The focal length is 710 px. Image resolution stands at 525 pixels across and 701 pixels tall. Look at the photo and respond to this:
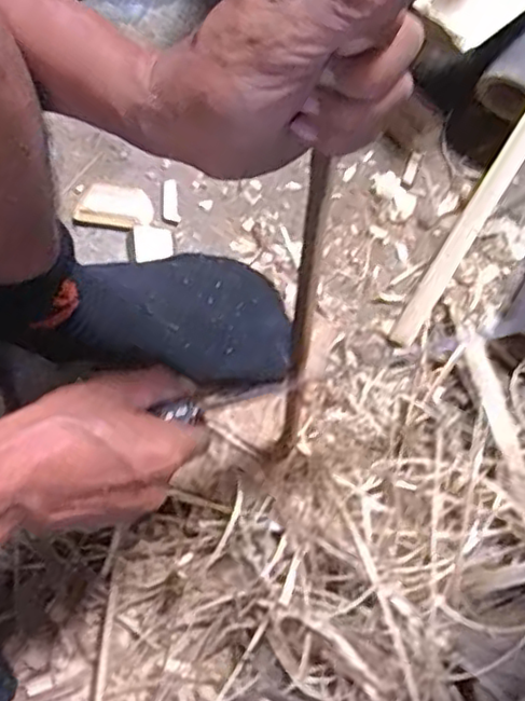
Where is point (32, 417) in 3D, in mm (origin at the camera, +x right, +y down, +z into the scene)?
(-117, 31, 380)

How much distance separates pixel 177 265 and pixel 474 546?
0.30 metres

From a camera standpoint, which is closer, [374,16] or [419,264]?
[374,16]

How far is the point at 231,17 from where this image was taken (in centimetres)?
26.1

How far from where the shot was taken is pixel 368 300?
2.026 ft

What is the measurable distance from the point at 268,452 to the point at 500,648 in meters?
0.20

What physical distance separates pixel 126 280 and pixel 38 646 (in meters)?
0.27

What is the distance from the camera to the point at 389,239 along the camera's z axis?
639 millimetres

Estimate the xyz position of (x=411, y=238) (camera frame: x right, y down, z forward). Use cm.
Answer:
(13.9, -10.6, 63.8)

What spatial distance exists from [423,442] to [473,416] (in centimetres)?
4.5

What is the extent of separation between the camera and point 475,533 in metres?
0.52

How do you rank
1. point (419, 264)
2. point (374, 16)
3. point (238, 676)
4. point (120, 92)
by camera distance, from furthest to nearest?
1. point (419, 264)
2. point (238, 676)
3. point (120, 92)
4. point (374, 16)

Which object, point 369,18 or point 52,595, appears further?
point 52,595

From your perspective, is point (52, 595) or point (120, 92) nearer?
point (120, 92)

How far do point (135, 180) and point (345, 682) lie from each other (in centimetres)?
43.3

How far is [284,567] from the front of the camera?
0.52m

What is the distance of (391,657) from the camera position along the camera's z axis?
1.603ft

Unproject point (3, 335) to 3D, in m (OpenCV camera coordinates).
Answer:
(-0.191, -0.015, 0.543)

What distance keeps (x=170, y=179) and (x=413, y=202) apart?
0.23 metres

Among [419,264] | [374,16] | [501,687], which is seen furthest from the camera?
[419,264]

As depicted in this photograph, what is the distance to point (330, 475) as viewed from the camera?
532 mm

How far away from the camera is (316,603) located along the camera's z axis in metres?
0.51

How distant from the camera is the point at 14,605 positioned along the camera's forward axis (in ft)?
1.86
